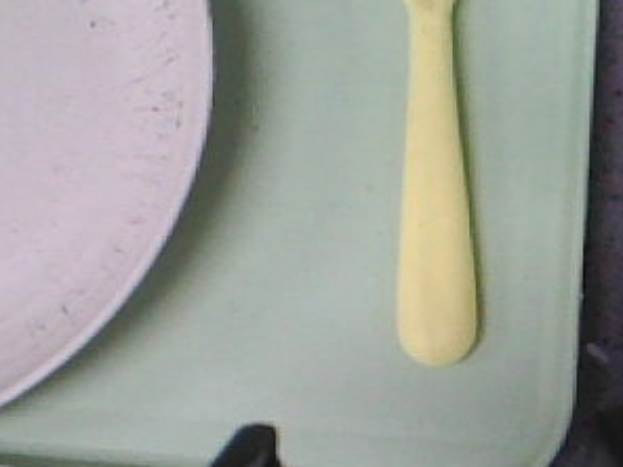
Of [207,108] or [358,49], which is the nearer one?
[207,108]

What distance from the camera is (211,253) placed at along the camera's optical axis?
0.306 m

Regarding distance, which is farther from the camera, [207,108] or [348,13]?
[348,13]

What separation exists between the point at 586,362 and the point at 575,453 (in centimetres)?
2.5

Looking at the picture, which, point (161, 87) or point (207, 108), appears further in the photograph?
point (161, 87)

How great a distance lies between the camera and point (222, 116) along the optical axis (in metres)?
0.314

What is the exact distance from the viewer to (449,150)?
29.2 cm

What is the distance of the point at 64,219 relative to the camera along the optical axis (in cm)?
31.1

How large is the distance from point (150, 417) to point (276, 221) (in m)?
0.065

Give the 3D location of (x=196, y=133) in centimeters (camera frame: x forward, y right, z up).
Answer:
(28.5, -3.1, 2.7)

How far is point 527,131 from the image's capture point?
296 mm

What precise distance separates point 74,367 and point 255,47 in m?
0.107

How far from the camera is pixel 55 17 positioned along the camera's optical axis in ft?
1.067

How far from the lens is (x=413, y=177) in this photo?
0.959 ft

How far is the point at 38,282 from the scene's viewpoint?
1.007 ft

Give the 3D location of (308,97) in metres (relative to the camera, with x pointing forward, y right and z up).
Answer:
(0.310, -0.001, 0.041)

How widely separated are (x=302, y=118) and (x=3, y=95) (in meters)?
0.090

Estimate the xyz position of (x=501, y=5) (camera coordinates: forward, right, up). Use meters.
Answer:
(0.305, 0.057, 0.068)

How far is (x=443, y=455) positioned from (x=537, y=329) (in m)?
0.043

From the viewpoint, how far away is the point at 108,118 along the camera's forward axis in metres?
0.315

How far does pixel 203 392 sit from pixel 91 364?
3.3 cm
